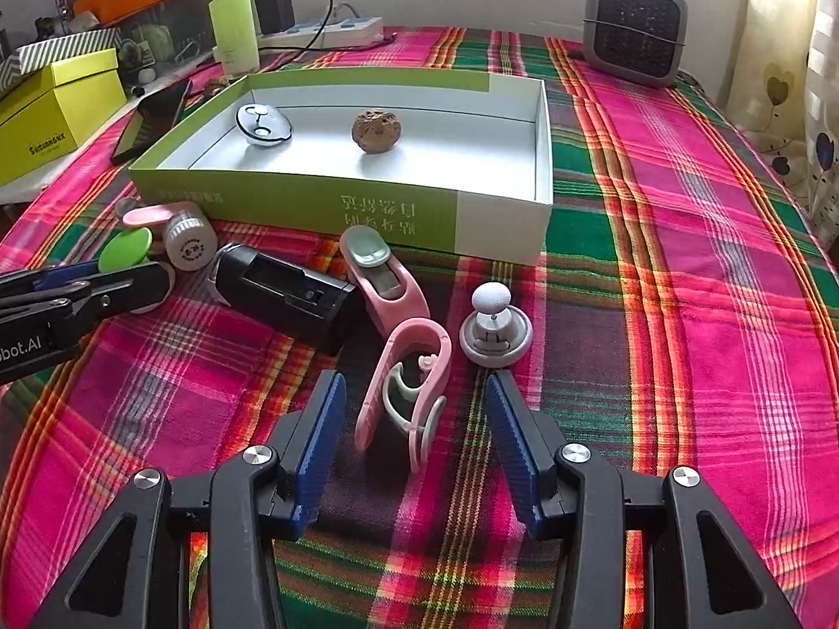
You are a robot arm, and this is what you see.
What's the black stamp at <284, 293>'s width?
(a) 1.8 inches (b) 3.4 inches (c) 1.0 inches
(c) 1.0 inches
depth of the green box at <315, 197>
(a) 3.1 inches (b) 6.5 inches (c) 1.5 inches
(b) 6.5 inches
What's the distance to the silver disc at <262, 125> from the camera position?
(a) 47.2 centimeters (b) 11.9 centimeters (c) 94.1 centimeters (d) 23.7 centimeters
(d) 23.7 centimeters
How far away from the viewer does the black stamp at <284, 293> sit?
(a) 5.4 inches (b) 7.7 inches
(a) 5.4 inches
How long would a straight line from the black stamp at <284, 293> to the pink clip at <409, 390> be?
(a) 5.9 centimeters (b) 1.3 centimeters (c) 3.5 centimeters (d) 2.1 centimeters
(a) 5.9 centimeters
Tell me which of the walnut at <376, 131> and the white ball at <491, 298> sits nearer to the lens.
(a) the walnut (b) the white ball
(b) the white ball
